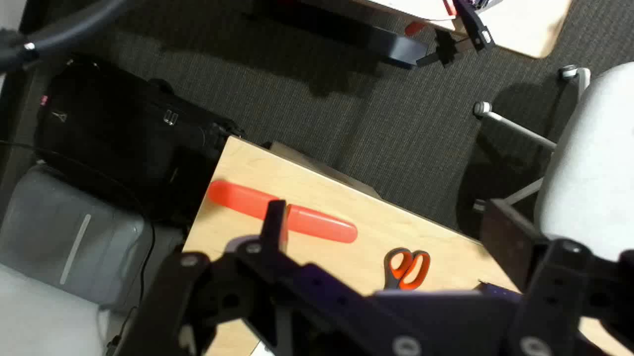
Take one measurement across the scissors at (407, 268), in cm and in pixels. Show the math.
True size ~ 7.6 cm
Endpoints: (384, 268), (428, 268)
Size in pixels = 428 - 384 = 44 px
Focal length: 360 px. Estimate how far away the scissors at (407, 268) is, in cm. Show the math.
Distance from the camera = focal length * true size / size in pixels = 360 * 7.6 / 44 = 62.2 cm
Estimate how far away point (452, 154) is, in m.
1.398
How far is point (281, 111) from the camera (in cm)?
133.6
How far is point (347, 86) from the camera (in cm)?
132.6
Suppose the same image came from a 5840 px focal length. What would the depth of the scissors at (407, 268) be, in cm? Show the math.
Distance from the camera = focal length * true size / size in pixels = 5840 * 7.6 / 44 = 1008.7 cm
